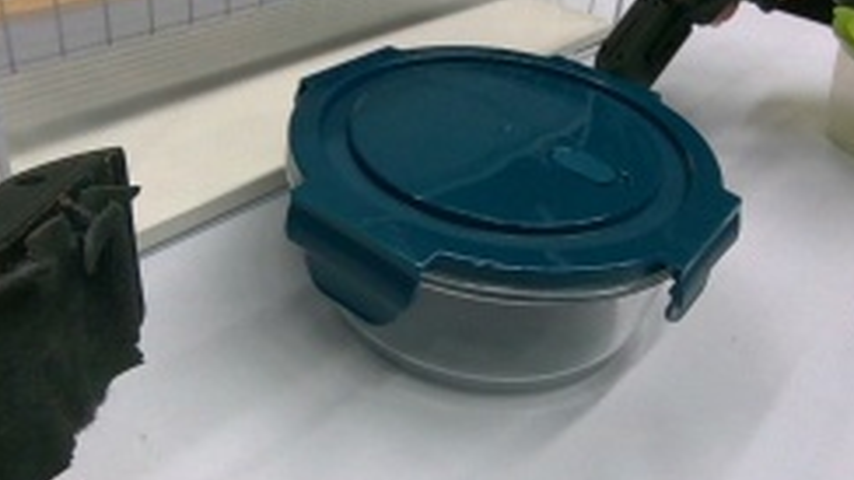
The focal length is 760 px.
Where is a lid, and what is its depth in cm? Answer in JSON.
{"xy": [505, 173], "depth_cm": 24.8}
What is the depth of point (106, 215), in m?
0.079
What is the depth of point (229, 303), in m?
0.277
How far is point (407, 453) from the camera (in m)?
0.229
